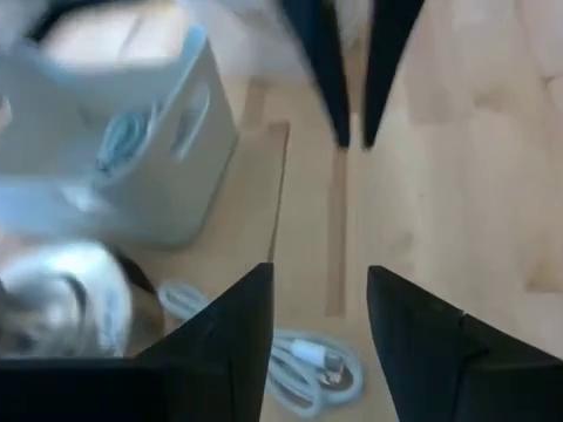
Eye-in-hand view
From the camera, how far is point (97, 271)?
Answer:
Approx. 8.5 inches.
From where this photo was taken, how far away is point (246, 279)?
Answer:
Approx. 3.7 inches.
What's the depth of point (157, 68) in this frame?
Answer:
Approx. 11.3 inches.
